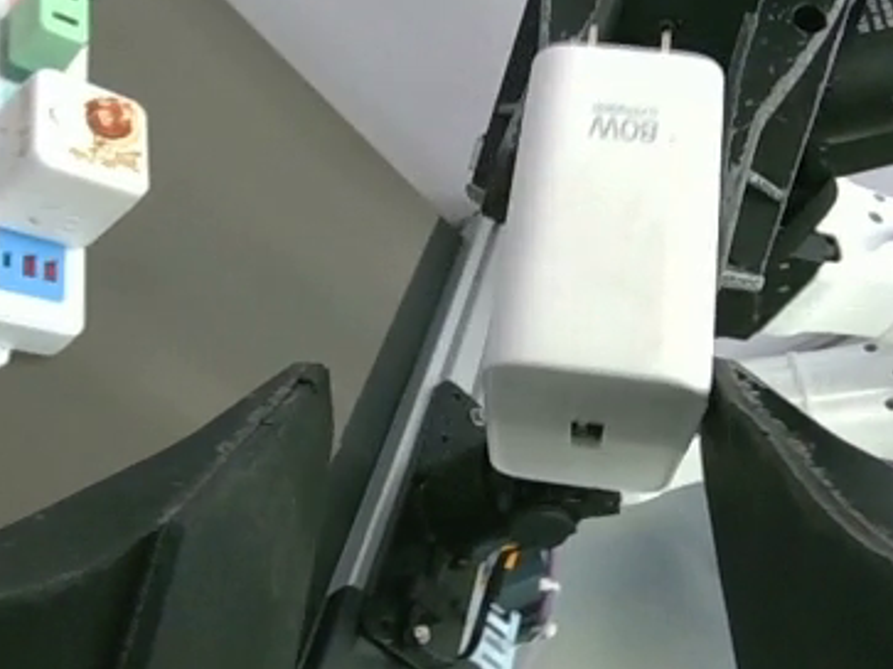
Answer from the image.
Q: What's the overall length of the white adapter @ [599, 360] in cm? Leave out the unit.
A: 7.2
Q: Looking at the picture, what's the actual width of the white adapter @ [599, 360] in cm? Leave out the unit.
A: 3.1
